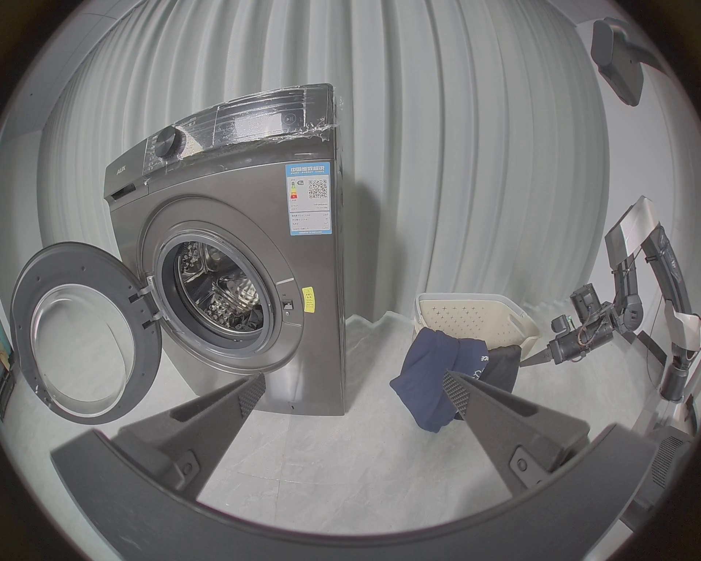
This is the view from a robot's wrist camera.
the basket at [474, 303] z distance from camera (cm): 62.0
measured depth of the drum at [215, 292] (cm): 66.9
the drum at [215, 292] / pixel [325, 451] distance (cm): 69.5
